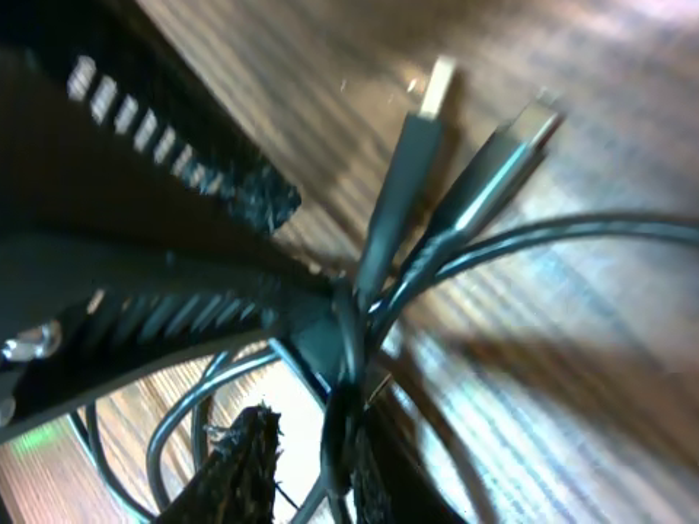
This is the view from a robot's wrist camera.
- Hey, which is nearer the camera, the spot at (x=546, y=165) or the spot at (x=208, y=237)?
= spot at (x=208, y=237)
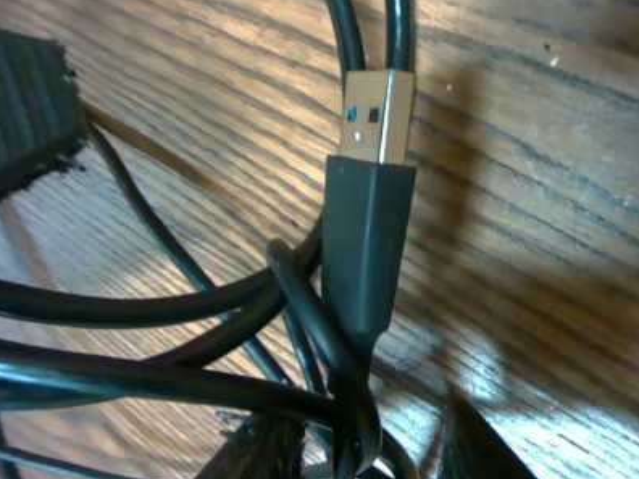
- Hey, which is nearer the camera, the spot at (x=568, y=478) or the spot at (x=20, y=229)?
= spot at (x=568, y=478)
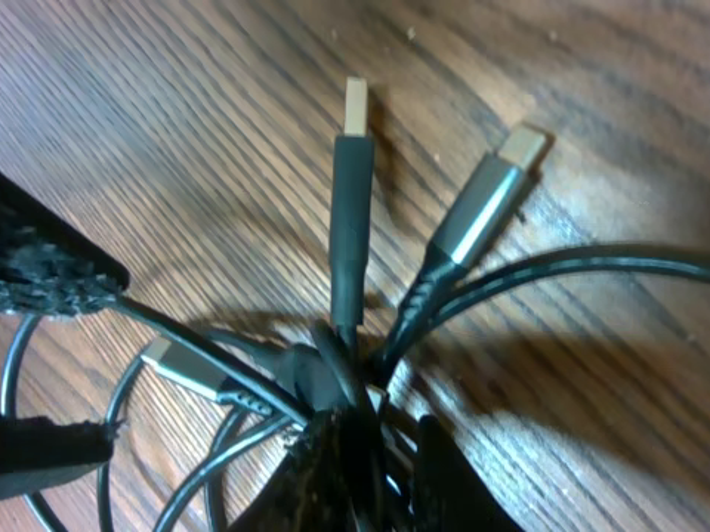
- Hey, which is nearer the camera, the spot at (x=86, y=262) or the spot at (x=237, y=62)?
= spot at (x=86, y=262)
